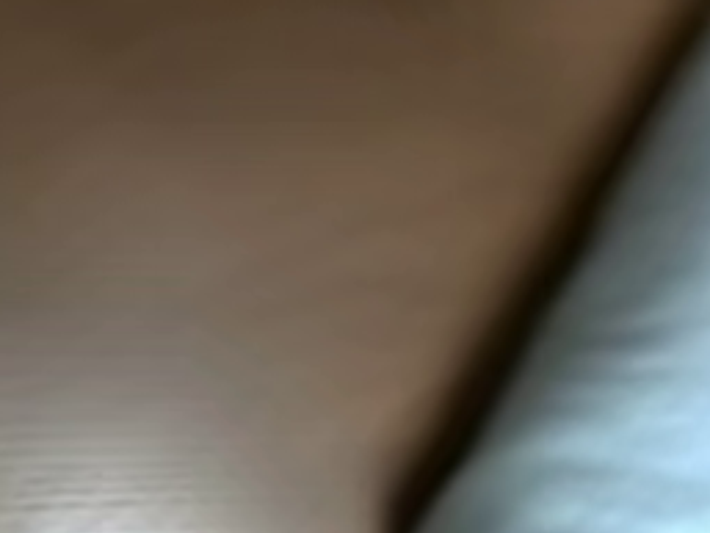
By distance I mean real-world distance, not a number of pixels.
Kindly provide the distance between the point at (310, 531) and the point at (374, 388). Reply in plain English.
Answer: The distance is about 3.7 centimetres.
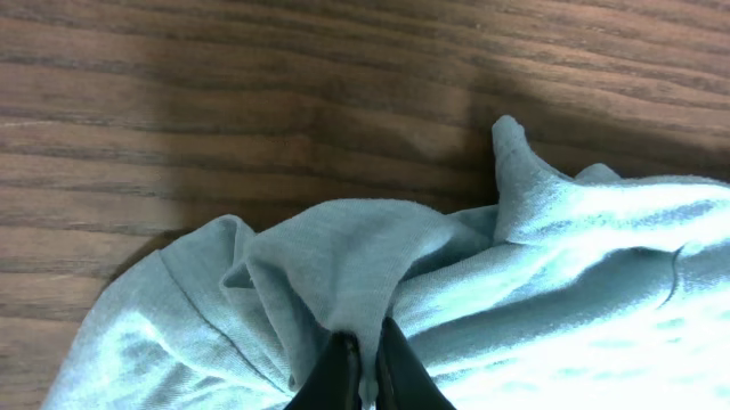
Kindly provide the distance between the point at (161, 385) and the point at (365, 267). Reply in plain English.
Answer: The distance is about 6.4 centimetres.
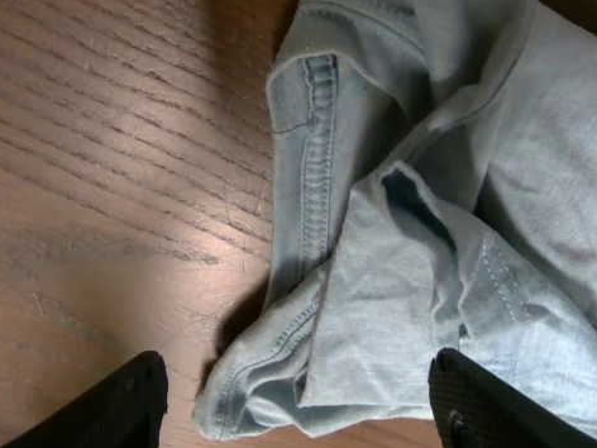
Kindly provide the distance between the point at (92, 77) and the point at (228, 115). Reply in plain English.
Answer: The distance is about 4.0 centimetres.
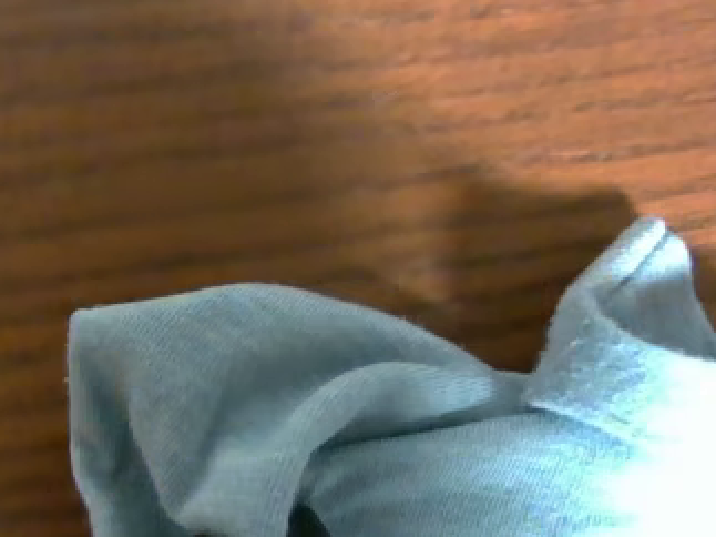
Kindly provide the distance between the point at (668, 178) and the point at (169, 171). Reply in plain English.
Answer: The distance is about 8.0 centimetres.
